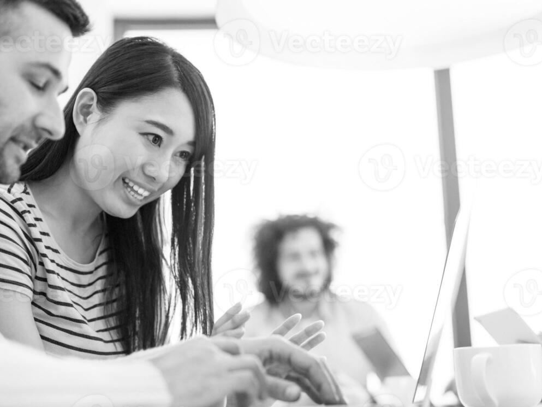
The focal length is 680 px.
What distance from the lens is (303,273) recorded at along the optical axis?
2396 millimetres

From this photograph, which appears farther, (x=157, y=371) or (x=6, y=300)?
(x=6, y=300)

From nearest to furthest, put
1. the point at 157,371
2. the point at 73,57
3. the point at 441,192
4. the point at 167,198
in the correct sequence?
1. the point at 157,371
2. the point at 167,198
3. the point at 73,57
4. the point at 441,192

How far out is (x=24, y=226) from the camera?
0.81 meters

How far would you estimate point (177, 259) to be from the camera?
1004 millimetres

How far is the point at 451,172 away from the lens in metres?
2.38

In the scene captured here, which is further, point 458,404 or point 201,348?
point 458,404

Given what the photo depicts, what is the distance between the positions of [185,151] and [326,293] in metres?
1.43

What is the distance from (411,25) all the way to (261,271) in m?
1.72

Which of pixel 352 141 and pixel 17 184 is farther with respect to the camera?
pixel 352 141

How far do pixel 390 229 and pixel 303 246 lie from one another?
317 mm

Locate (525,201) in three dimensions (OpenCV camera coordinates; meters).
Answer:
(0.86, -0.01, 2.28)

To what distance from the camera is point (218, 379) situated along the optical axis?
624mm

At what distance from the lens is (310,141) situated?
2311 millimetres

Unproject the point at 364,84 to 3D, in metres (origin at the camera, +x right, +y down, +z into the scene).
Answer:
(0.33, -0.41, 2.35)

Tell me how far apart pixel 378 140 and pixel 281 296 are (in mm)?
629

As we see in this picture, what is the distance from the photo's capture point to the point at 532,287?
2.33 metres

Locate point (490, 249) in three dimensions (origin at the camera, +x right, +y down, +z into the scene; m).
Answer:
(0.75, 0.16, 2.32)

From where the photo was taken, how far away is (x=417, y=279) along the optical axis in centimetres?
234

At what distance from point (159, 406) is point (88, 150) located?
42cm

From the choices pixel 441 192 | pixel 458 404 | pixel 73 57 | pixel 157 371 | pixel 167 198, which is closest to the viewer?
pixel 157 371

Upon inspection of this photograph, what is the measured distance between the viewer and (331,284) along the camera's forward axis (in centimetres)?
231

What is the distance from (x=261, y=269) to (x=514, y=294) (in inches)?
34.6
